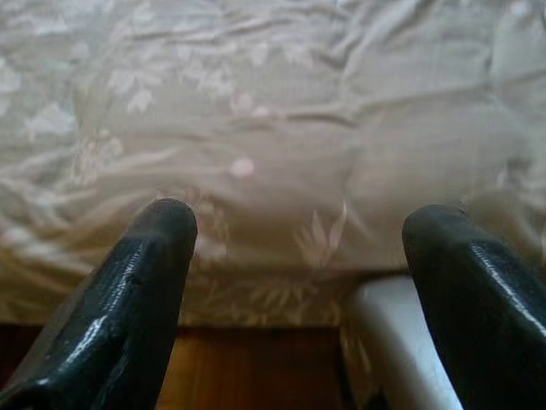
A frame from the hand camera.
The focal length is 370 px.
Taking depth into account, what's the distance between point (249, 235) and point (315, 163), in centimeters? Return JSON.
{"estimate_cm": 8.8}
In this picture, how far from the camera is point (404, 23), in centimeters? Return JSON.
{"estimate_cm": 39.1}
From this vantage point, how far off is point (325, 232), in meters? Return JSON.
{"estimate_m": 0.315}
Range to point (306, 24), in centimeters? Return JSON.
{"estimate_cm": 40.7}
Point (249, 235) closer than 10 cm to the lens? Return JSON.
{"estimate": false}
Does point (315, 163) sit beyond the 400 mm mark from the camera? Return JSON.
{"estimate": false}
